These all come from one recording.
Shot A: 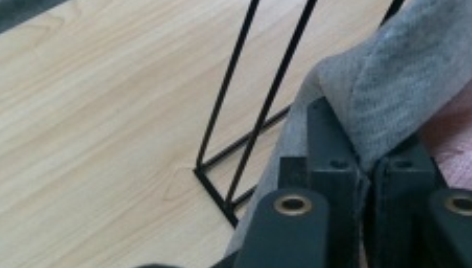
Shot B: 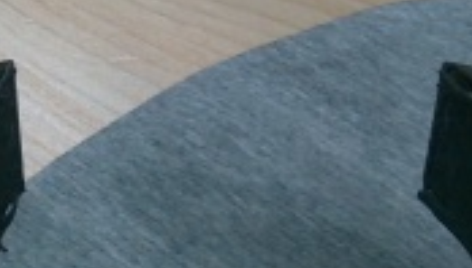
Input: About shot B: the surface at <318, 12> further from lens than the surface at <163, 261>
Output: Yes
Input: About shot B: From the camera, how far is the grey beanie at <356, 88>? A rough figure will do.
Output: Approx. 14 cm
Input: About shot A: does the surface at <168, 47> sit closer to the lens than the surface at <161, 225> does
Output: No
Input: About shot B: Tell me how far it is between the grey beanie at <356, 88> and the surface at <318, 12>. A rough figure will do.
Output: Approx. 3 cm
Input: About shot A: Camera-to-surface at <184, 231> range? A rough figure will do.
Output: Approx. 26 cm
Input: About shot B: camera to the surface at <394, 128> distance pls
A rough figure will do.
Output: Approx. 14 cm
